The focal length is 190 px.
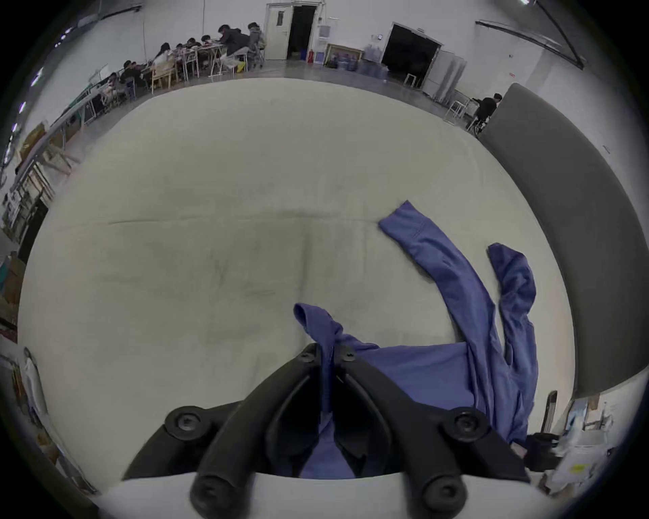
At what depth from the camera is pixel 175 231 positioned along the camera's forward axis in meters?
0.211

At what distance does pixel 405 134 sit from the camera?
46.1 centimetres

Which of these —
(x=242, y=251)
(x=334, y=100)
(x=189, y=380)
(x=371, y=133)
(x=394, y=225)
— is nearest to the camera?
(x=189, y=380)

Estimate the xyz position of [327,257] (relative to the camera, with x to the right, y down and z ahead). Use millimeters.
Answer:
(4, -3, 232)

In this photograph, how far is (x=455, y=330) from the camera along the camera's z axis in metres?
0.215

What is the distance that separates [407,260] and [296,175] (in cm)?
21.3

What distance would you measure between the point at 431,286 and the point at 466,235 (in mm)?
165

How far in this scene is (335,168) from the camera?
314mm

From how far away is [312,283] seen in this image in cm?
21.5

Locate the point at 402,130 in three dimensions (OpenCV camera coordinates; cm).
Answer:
(23.6, -39.4, 47.1)

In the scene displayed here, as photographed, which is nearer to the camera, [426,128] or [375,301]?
[375,301]

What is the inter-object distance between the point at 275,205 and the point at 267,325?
0.158 metres

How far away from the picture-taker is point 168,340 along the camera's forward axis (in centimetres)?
15.4

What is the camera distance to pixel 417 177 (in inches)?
13.94

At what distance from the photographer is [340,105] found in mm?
491

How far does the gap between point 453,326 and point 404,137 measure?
1.638 feet

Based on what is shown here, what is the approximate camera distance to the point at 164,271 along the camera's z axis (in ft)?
0.610

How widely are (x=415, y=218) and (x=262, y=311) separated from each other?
256mm

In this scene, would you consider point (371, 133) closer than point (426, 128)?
Yes

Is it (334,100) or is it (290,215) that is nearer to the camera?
(290,215)

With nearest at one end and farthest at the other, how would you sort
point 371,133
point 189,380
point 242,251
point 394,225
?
point 189,380, point 242,251, point 394,225, point 371,133

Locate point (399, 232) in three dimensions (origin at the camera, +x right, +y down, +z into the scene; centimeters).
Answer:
(10.8, -4.0, 26.3)

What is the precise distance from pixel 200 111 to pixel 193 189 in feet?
1.330
